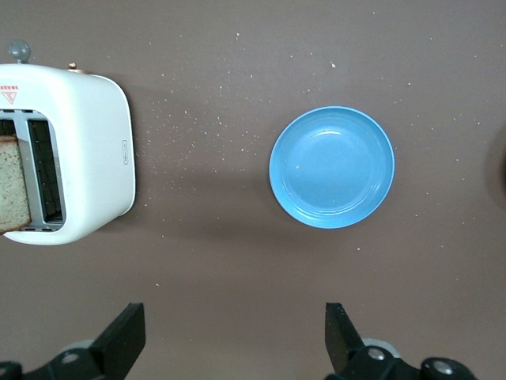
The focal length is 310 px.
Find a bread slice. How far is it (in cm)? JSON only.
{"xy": [14, 211], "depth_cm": 36.3}
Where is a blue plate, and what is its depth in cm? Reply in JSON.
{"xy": [330, 166], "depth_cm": 50.5}
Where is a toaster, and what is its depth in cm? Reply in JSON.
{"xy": [67, 116], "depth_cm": 35.4}
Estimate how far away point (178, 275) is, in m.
0.576
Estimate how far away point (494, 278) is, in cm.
54.8
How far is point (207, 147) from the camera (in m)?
0.515
